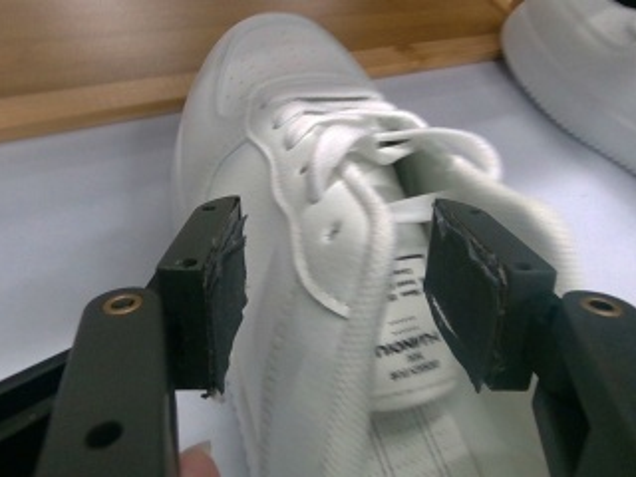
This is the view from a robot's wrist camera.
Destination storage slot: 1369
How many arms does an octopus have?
An octopus has eight arms.

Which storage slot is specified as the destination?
The destination is storage slot 1369.

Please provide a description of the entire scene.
A white lace-up shoe rests on a pale surface between the two black jaws of a gripper, with dark printed text visible on its tongue. Part of another white shoe appears at the upper right, and a wooden surface lies behind them. A fingertip is also visible near the bottom edge.

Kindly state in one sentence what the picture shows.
The picture shows a black gripper positioned around the opening of a white lace-up shoe.

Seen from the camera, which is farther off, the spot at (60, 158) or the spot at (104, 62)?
the spot at (104, 62)

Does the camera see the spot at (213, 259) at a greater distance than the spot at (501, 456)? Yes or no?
no

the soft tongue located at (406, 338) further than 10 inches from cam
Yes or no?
no

